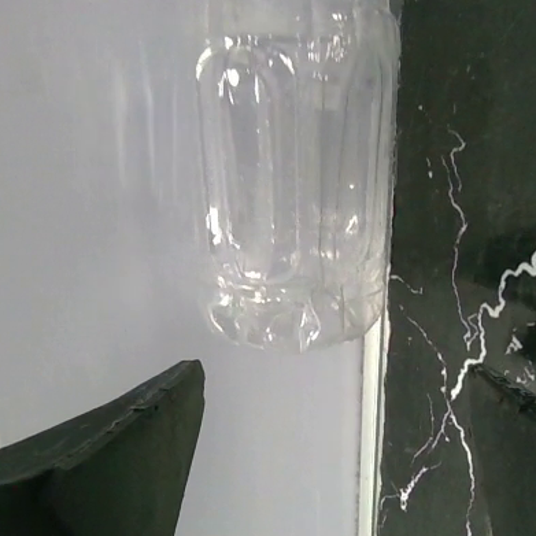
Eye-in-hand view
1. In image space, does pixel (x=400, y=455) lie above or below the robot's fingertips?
below
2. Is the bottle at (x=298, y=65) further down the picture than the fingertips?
no
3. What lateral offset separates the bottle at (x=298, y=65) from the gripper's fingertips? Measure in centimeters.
1.0 cm left
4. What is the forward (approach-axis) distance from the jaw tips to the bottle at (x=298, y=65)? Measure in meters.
roughly 0.064 m
